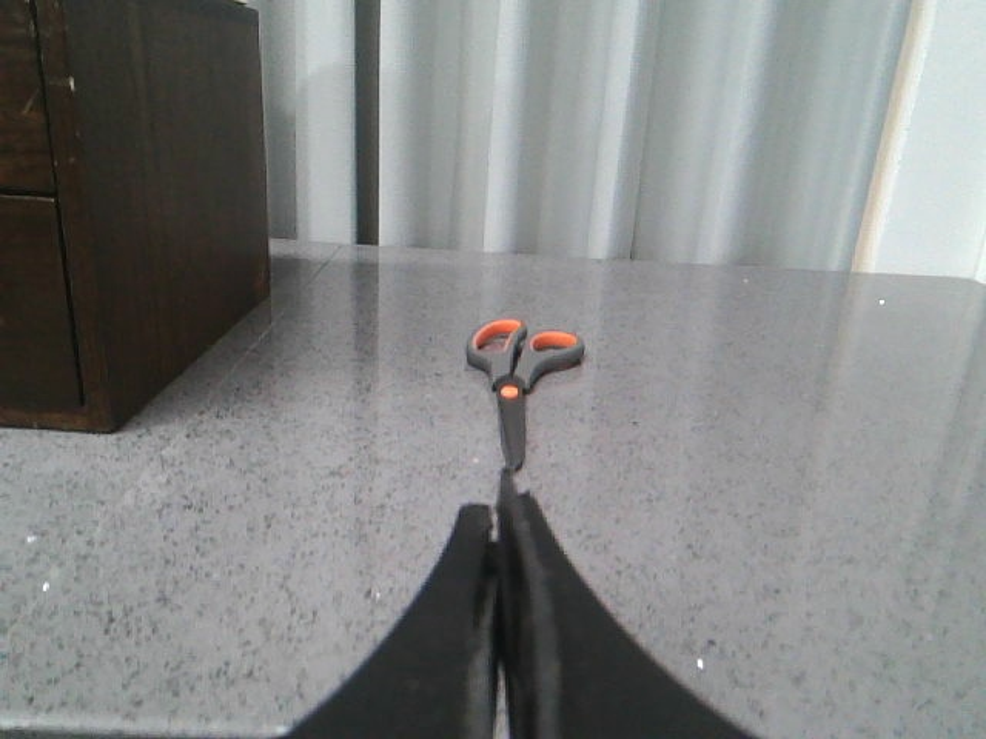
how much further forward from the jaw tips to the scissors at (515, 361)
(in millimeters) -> Approximately 359 mm
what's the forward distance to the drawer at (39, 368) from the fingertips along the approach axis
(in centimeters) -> Approximately 23.2 cm
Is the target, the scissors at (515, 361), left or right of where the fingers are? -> Right
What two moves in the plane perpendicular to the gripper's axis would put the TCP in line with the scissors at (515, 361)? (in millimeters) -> Right 12 mm; down 107 mm
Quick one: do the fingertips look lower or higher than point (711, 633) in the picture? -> Higher
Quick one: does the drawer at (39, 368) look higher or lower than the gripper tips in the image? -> Higher
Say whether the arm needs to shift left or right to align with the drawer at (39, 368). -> Left
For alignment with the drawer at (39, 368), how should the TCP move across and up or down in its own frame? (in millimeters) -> Left 214 mm; down 62 mm
